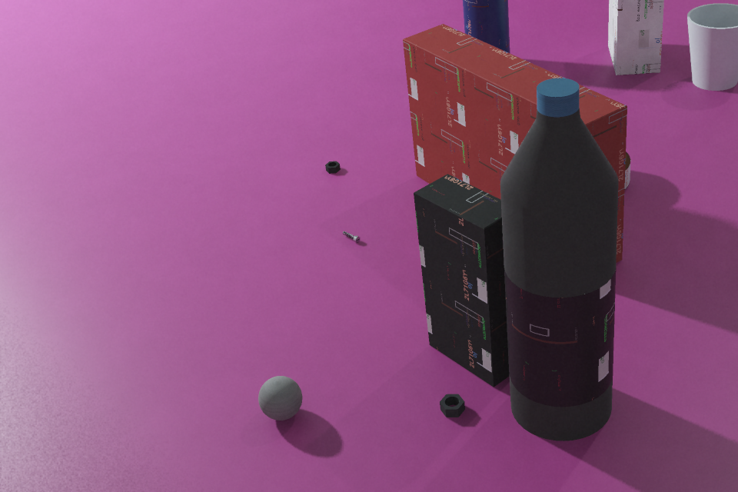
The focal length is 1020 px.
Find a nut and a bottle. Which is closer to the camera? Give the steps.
Nut: at (333, 167), depth ≈ 127.6 cm
Bottle: at (560, 270), depth ≈ 76.5 cm
Comparison: 76.5 < 127.6
Answer: bottle
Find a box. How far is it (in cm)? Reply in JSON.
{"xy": [463, 275], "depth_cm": 88.5}
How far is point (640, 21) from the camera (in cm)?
136.3
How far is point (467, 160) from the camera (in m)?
1.135
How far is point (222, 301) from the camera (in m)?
1.086
